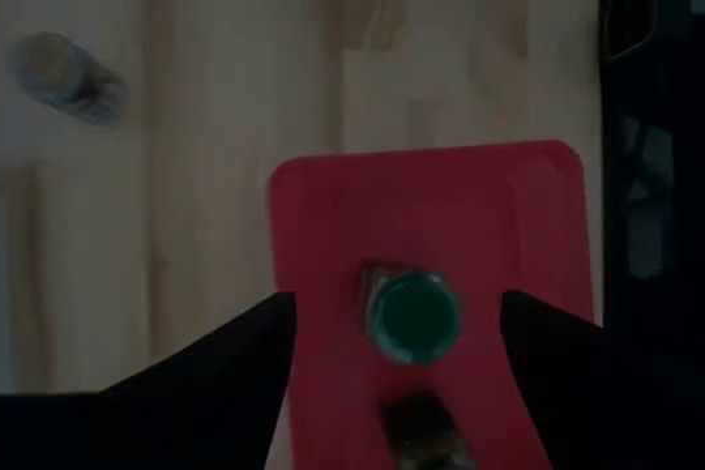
What's the depth to the green-lidded jar at (414, 315)?
(a) 9.0 cm (b) 20.9 cm (c) 13.8 cm (d) 5.9 cm
(b) 20.9 cm
Sideways distance, fingertips to the green-lidded jar at (414, 315)?
1.5 cm to the right
How much more must the gripper move forward for its fingers to be level with the red tray at (333, 223)?
(a) 35.1 cm (b) 62.1 cm (c) 19.8 cm
(c) 19.8 cm
From what the wrist cam shows, up or down to be dead-on the green-lidded jar at (414, 315)?
(a) up (b) down
(b) down
In this wrist-cam shot, is the red tray at (333, 223) on the left or the right side of the fingers?
(a) left (b) right
(a) left
